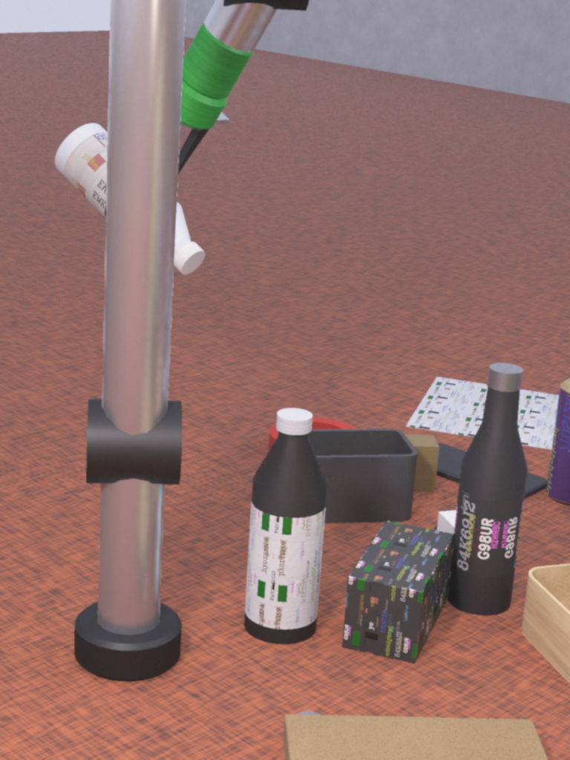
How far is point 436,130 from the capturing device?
4.071m

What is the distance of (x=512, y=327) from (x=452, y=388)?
0.337 metres

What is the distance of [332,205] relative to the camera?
3.006 meters

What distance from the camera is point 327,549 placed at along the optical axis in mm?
1424

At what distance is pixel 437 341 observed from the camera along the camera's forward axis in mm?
2124

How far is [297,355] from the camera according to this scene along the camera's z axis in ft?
6.604

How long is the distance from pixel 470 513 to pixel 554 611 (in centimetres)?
12.0

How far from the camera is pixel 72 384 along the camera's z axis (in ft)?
6.042

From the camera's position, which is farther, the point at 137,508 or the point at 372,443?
the point at 372,443

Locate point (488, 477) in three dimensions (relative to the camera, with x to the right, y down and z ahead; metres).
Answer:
(0.182, 0.087, 1.269)

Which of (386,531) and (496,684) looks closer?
(496,684)

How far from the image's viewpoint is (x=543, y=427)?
1.796 metres

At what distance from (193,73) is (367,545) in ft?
1.635

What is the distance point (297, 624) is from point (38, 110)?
117.09 inches

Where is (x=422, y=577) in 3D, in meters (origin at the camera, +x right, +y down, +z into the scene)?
(0.118, 0.170, 1.223)

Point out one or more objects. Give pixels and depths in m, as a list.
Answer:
- bottle [286, 536]: 1.205 m
- box [398, 591]: 1.205 m

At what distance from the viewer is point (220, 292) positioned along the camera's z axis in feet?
7.549
